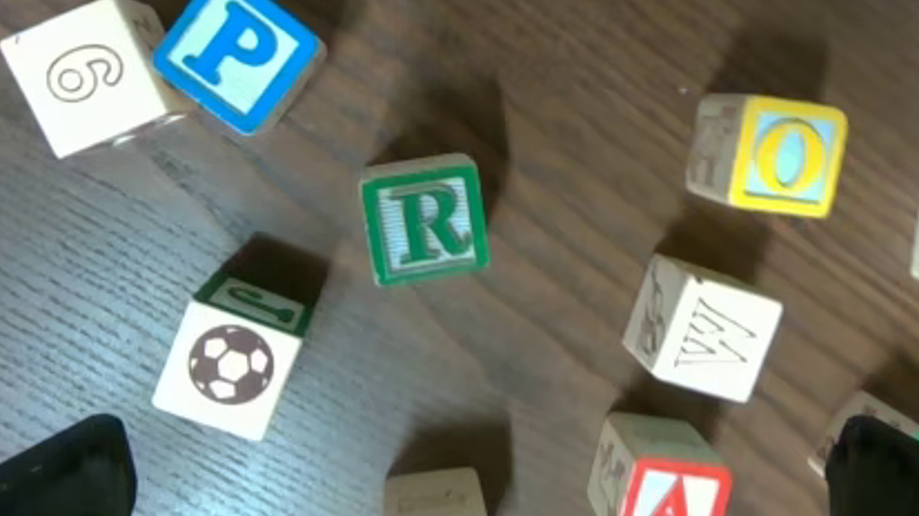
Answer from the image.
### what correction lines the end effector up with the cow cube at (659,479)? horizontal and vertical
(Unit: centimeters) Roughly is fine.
5 centimeters to the right and 9 centimeters down

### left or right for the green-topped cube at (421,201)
Left

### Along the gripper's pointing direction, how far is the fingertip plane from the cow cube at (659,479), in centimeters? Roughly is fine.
8 centimeters

